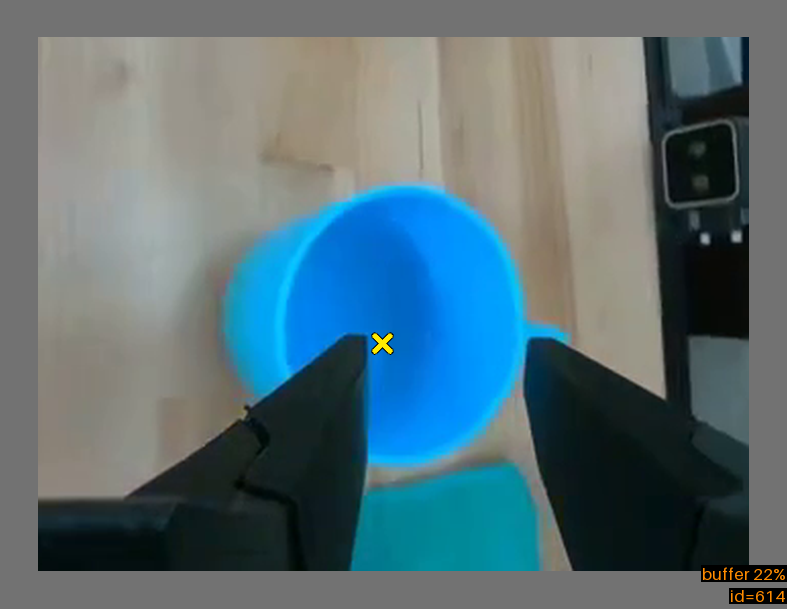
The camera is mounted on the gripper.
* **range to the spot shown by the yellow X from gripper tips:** 0.161 m
